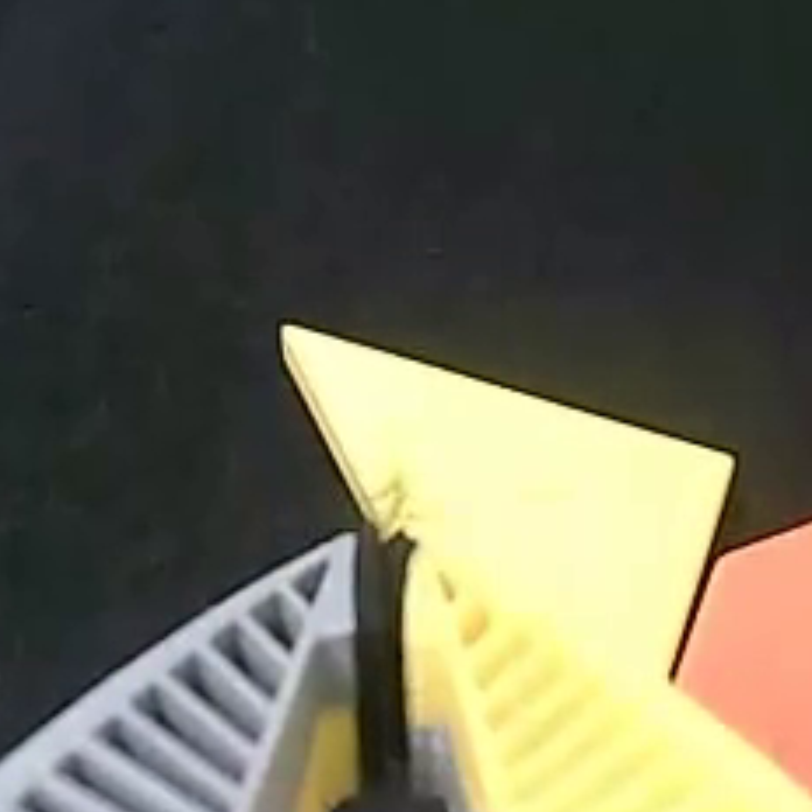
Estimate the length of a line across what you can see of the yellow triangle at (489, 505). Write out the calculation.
Actual span ~ 5.2 cm
Edge pixels: (335, 458), (700, 569)
Span in the image = sqrt((700 - 335)**2 + (569 - 458)**2) = 382 px
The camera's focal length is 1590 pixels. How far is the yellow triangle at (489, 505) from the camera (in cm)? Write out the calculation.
Depth = focal length * actual span / span in the image = 1590 * 5.2 / 382 = 21.6 cm
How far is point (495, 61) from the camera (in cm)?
28.3
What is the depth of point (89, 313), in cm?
24.2
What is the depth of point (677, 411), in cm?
23.2
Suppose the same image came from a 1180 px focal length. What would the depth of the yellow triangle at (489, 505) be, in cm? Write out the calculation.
Depth = focal length * actual span / span in the image = 1180 * 5.2 / 382 = 16.1 cm
